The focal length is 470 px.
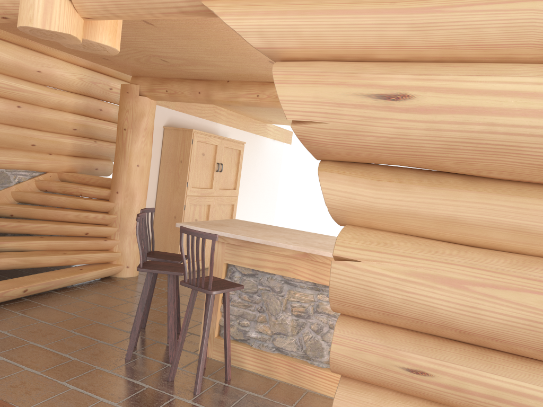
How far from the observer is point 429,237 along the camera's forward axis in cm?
228

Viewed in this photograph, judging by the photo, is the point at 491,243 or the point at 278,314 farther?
the point at 278,314

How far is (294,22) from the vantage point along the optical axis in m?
2.43

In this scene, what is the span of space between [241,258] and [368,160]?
7.62 feet

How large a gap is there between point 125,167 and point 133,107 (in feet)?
2.93

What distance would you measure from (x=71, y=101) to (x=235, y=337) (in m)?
5.08

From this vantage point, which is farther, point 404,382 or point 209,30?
point 209,30

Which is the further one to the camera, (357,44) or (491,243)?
(357,44)

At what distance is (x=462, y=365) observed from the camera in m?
2.09

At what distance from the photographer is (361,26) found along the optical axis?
229cm

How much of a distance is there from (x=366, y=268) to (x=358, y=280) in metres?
0.07

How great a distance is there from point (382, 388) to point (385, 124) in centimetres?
128

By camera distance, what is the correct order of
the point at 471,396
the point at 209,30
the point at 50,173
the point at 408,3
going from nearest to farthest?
the point at 471,396 < the point at 408,3 < the point at 209,30 < the point at 50,173

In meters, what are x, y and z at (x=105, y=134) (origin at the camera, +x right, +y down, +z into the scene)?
(-2.91, -1.21, 8.24)

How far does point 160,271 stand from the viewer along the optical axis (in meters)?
4.23

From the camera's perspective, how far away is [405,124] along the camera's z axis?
2125 mm

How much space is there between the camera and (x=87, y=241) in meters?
6.76

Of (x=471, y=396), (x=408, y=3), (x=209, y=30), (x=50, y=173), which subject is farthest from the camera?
(x=50, y=173)

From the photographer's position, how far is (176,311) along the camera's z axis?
4586 mm

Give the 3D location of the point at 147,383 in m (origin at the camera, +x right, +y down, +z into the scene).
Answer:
(-1.02, 1.49, 3.87)

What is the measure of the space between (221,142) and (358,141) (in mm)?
6367

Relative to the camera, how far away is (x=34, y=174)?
287 inches

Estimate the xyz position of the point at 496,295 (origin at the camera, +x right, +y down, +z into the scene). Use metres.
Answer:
(0.95, 0.39, 1.99)
